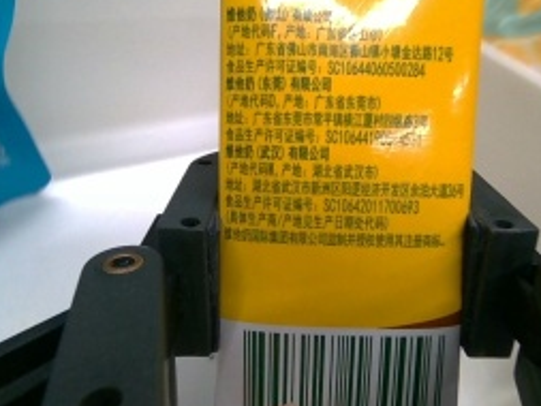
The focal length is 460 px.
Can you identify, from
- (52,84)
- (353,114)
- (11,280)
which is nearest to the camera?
(353,114)

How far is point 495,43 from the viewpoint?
0.167 meters

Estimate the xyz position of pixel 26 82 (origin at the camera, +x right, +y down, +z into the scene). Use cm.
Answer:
(-9.4, -4.7, 18.1)

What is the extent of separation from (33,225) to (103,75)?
0.067 meters

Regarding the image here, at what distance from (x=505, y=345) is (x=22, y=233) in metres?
0.154

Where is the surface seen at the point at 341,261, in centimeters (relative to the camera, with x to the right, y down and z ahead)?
(1.3, 1.0, 8.3)

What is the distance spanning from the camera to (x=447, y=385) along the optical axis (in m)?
0.083

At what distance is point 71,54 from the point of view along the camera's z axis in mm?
183

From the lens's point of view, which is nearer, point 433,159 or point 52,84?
point 433,159

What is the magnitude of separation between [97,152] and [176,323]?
14.3 centimetres

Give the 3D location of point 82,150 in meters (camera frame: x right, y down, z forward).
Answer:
(-0.080, -0.023, 0.201)

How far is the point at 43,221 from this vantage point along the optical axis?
0.561 feet

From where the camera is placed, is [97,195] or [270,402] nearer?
[270,402]

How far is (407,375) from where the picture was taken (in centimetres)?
8.2

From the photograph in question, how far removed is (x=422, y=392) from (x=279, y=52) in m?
0.065

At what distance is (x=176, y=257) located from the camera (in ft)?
0.254

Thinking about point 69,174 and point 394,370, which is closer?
point 394,370

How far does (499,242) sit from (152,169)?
0.506 ft

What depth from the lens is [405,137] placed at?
79 mm

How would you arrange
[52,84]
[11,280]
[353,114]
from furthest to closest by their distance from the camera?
[52,84] → [11,280] → [353,114]

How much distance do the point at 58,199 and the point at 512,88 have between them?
0.536 ft

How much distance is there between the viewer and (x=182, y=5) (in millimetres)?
192

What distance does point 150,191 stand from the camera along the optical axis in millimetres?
190
